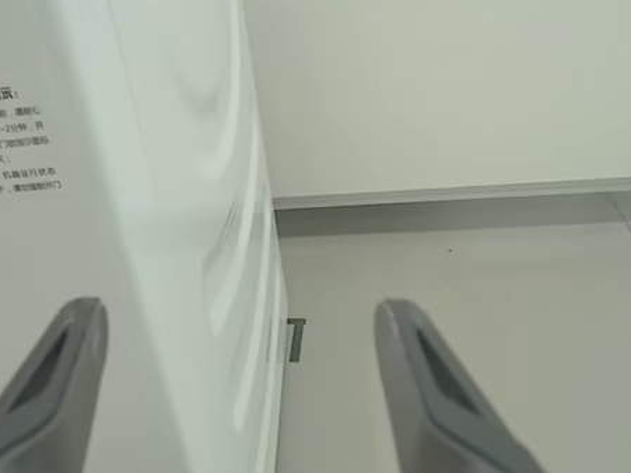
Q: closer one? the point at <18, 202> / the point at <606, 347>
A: The point at <18, 202>
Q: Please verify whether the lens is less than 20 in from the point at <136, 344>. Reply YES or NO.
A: YES
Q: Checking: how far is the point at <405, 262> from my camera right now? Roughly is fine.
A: Roughly 39 in
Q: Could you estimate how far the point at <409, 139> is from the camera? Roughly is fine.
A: Roughly 37 in
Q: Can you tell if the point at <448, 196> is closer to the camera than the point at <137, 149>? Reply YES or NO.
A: NO
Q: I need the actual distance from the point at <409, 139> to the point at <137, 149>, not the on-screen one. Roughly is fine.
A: Roughly 26 in
